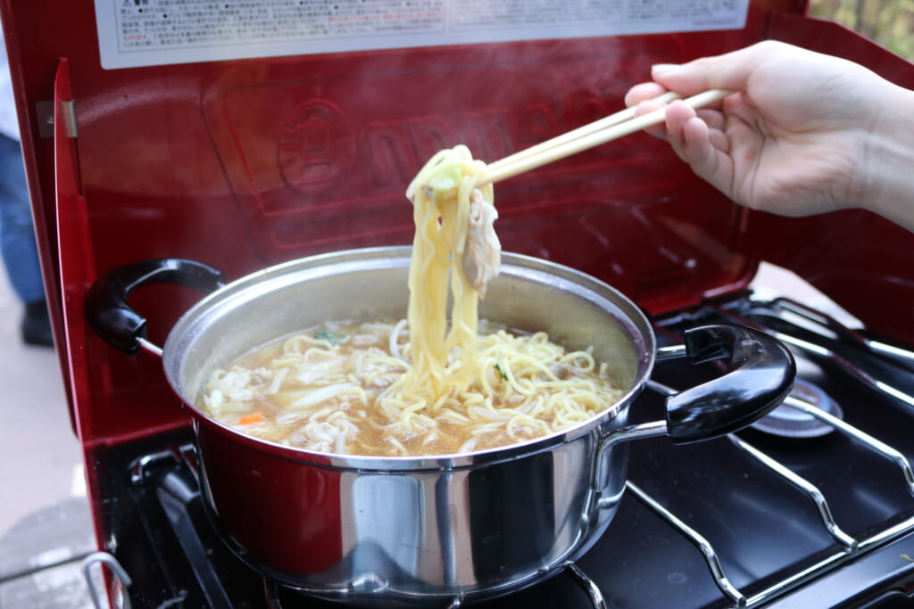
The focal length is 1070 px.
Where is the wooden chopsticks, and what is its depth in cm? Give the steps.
Position in the image: (587, 136)
Edge pixels: (477, 184), (728, 90)
Apparent span = √((728 - 477)² + (184 - 90)²) = 268 px
Real span ≈ 13.7 cm
Depth = focal length · real span / apparent span = 1070 · 13.7 / 268 = 54.7 cm
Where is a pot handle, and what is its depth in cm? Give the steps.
Position in the image: (717, 395)
Edge pixels: (594, 468), (785, 346)
Apparent span = √((785 - 594)² + (468 - 346)²) = 227 px
Real span ≈ 9.4 cm
Depth = focal length · real span / apparent span = 1070 · 9.4 / 227 = 44.3 cm
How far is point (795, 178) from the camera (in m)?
0.601
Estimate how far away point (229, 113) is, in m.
0.554
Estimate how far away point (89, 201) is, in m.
0.538
